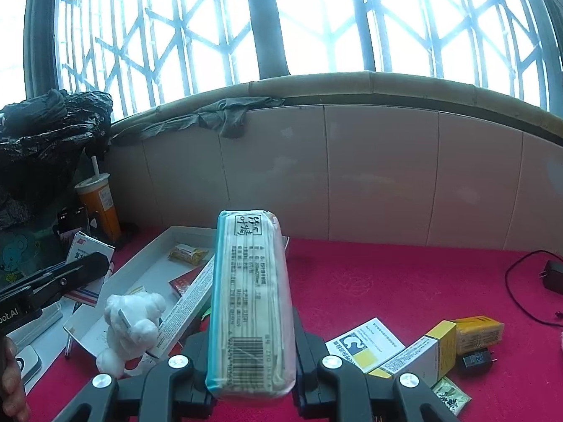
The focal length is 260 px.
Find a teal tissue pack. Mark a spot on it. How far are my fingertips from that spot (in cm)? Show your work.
Where the fingertips would meet: pixel (256, 318), depth ≈ 12.9 cm
Teal tissue pack: pixel (250, 301), depth ≈ 8.4 cm
Forward = object depth − fingertip depth = 8.4 − 12.9 = -4.5 cm
Right of the fingertips ≈ -0.3 cm
Down from the fingertips ≈ -1.9 cm
Straight-line distance = √(forward² + right² + down²) = √((-4.5)² + (-0.3)² + (-1.9)²) = 4.9 cm
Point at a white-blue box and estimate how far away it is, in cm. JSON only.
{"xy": [367, 343], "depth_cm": 22.0}
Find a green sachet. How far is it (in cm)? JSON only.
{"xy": [451, 395], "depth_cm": 17.2}
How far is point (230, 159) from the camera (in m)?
0.472
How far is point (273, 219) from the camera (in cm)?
10.8
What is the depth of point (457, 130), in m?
0.298
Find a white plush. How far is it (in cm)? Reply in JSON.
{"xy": [132, 324], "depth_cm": 21.8}
